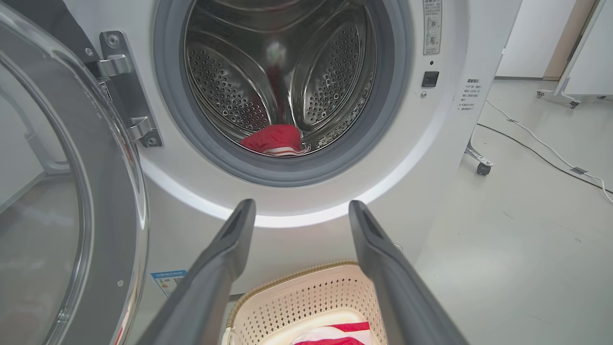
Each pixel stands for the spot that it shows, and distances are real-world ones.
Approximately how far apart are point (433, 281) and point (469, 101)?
47.6 cm

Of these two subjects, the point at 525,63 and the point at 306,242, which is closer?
the point at 306,242

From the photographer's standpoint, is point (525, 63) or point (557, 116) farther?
point (525, 63)

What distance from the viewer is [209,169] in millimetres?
349

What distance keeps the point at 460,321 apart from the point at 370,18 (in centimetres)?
64.3

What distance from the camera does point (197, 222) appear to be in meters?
0.388

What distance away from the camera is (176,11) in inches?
9.26

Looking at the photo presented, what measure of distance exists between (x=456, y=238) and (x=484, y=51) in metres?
0.634

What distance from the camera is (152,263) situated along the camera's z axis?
445 millimetres

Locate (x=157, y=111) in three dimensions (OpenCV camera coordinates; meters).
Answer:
(-0.188, -0.091, 0.290)

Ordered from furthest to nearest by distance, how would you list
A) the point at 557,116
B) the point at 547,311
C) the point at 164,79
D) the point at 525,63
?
1. the point at 525,63
2. the point at 557,116
3. the point at 547,311
4. the point at 164,79

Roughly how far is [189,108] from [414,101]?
0.306 meters

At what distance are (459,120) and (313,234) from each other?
0.995 feet

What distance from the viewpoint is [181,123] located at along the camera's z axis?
305mm

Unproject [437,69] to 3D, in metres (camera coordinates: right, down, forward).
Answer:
(0.172, -0.151, 0.305)

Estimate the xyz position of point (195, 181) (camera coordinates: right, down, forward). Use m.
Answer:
(-0.169, -0.003, 0.352)

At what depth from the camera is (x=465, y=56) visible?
293 millimetres

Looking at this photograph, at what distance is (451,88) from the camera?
319mm

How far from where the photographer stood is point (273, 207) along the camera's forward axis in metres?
0.405

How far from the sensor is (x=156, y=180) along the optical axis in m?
0.329

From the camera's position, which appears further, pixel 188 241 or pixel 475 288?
pixel 475 288

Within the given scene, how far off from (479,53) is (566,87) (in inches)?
102.31

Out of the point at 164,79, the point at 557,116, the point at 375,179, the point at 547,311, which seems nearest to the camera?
the point at 164,79
